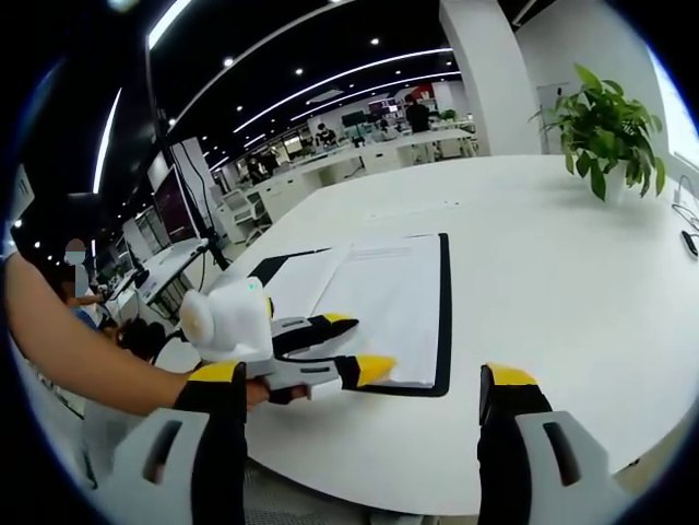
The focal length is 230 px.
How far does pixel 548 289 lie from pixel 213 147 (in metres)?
6.680

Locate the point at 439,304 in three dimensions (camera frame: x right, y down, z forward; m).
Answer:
(0.105, 0.047, 0.283)

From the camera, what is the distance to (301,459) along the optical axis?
6.56 inches

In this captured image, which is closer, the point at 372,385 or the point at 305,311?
the point at 372,385

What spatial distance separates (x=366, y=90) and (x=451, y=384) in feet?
22.817

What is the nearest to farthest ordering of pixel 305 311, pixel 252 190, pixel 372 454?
pixel 372 454
pixel 305 311
pixel 252 190

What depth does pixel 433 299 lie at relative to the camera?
0.288 metres

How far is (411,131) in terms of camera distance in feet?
12.793

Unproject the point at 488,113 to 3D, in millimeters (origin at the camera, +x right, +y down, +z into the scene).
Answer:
(1430, -1698, 1805)

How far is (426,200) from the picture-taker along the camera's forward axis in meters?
0.599

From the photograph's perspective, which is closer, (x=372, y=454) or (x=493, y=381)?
(x=493, y=381)

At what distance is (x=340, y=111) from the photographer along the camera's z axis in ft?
17.740

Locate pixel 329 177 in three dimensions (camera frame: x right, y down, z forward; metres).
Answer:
(-0.429, -1.344, 3.234)

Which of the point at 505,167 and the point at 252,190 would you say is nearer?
the point at 505,167

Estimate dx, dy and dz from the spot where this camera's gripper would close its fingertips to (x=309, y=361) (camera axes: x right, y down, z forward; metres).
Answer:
(-0.049, 0.024, 0.071)

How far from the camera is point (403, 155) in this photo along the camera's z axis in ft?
7.918

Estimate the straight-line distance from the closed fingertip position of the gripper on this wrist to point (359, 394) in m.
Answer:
0.119

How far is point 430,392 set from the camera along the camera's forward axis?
196 mm

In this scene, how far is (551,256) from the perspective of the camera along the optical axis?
10.81 inches

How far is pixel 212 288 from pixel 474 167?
1020 mm

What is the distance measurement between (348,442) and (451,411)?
101 mm

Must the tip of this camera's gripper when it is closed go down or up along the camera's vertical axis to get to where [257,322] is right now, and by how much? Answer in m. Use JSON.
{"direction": "up", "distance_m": 0.023}

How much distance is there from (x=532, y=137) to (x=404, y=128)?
2.882m

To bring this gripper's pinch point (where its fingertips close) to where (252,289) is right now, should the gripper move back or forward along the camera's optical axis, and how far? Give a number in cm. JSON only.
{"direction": "forward", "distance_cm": 4.2}

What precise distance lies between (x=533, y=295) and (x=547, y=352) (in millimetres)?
89

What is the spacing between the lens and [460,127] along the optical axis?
3.884m

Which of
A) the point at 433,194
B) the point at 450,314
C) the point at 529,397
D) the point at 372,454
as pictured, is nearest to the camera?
the point at 529,397
